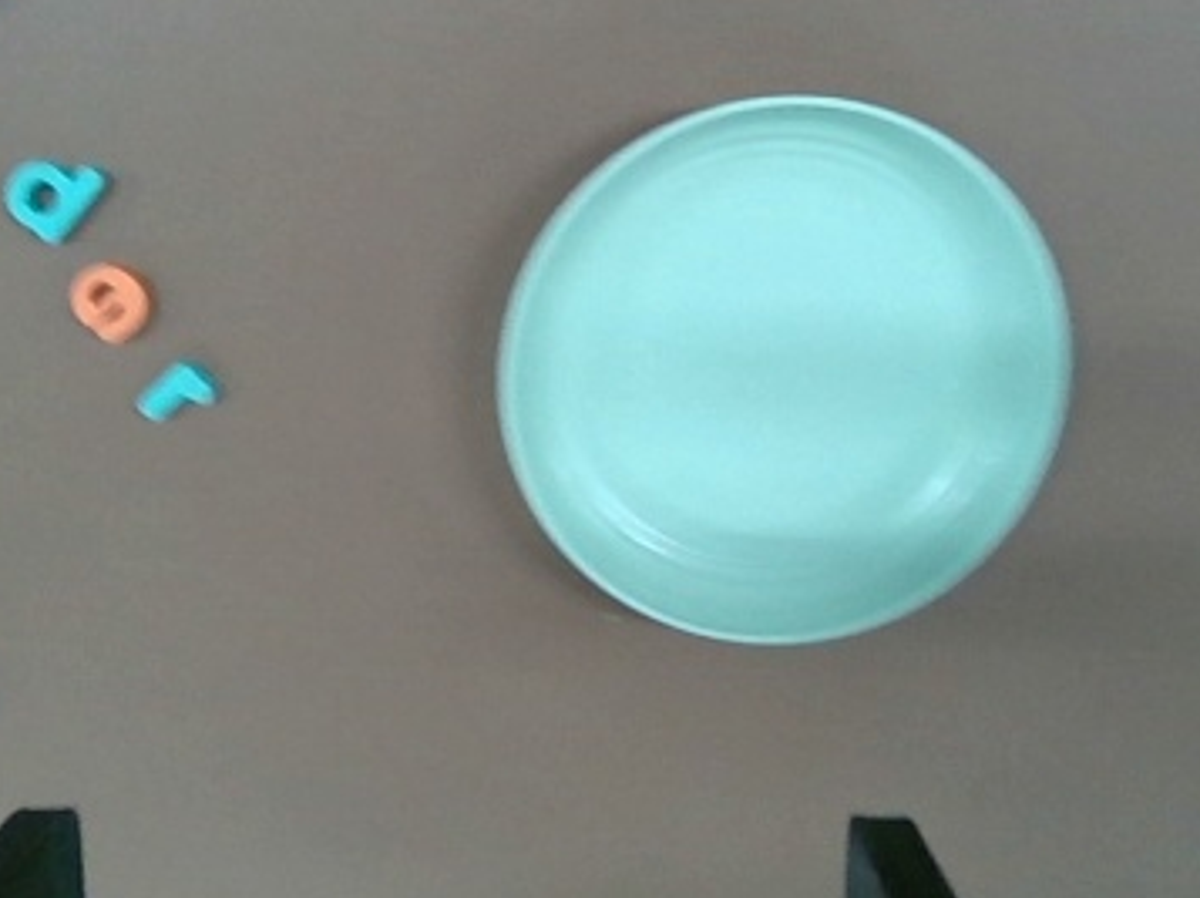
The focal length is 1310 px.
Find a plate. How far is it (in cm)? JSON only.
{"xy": [781, 381], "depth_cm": 47.8}
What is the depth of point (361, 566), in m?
0.498
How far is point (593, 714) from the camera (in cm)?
51.6
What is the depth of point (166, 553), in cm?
49.6
